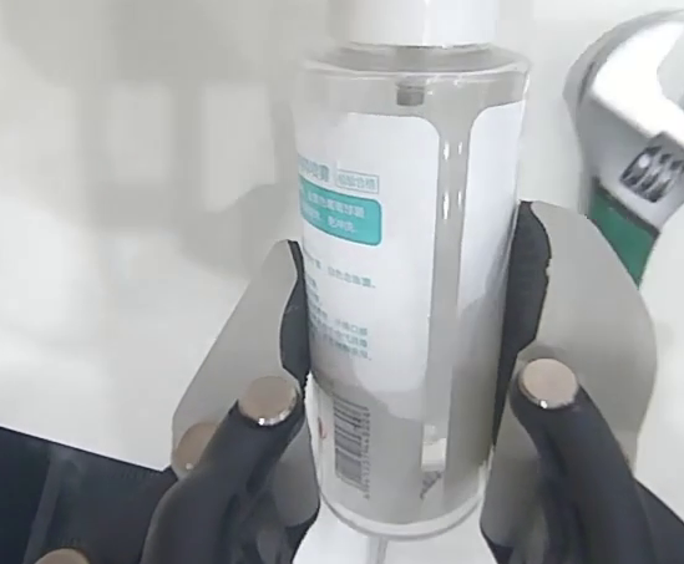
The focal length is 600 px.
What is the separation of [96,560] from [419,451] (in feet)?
0.170

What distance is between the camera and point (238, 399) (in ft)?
0.296

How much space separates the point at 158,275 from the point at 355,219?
11.1 cm

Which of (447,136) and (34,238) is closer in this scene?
(447,136)

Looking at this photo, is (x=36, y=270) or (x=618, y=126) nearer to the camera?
(x=618, y=126)

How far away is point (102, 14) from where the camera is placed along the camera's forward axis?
0.155 meters

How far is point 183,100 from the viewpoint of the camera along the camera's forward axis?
0.161m

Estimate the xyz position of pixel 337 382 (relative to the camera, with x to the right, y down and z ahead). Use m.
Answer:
(-0.001, 0.018, 0.105)

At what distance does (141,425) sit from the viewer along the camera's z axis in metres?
0.211

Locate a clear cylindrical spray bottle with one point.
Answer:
(411, 143)

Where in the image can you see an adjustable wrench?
(660,117)

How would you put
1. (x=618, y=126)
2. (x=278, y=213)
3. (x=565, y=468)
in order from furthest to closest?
(x=278, y=213), (x=618, y=126), (x=565, y=468)

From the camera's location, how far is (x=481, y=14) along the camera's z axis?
0.079 meters

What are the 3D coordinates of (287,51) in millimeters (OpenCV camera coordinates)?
(-15, -58, 150)

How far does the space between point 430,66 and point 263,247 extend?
0.105m

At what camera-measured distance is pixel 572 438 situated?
2.89 inches

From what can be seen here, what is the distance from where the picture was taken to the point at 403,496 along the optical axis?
112 mm

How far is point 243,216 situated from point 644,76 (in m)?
0.111

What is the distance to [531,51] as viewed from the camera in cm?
13.8
